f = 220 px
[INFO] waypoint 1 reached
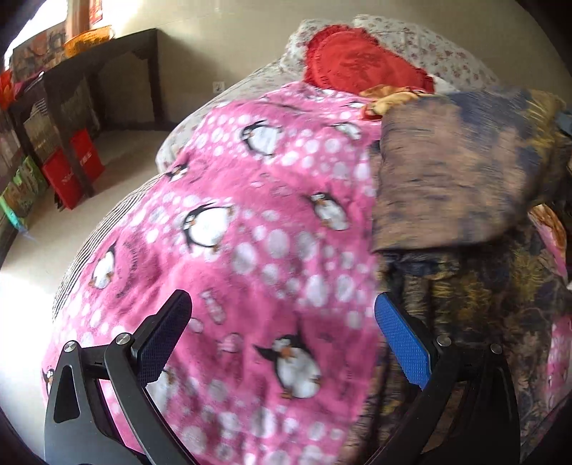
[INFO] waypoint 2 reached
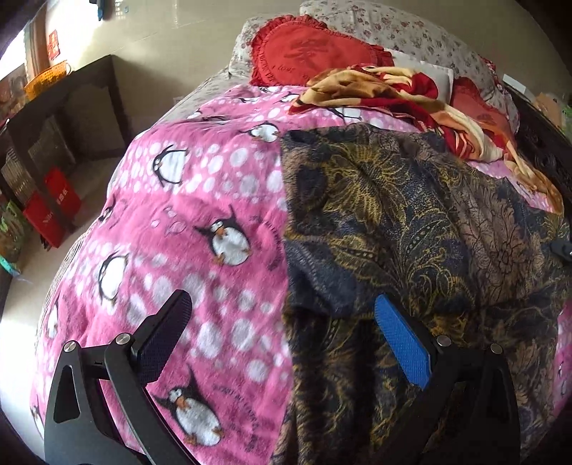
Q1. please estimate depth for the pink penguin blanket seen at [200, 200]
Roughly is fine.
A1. 20 centimetres.

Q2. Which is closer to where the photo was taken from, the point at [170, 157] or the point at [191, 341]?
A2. The point at [191, 341].

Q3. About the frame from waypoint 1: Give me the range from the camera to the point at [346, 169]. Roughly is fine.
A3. 23 centimetres.

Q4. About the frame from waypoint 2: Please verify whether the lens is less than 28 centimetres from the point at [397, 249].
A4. Yes.

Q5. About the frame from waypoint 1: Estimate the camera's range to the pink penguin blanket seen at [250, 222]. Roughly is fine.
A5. 17 centimetres.

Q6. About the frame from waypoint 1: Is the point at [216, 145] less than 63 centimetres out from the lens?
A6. Yes.

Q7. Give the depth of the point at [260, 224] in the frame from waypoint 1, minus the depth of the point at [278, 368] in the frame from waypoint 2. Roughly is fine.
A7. 5 centimetres.

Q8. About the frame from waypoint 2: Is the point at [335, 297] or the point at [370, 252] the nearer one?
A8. The point at [335, 297].

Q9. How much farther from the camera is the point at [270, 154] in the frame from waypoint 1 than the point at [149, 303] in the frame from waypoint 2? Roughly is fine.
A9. 11 centimetres.

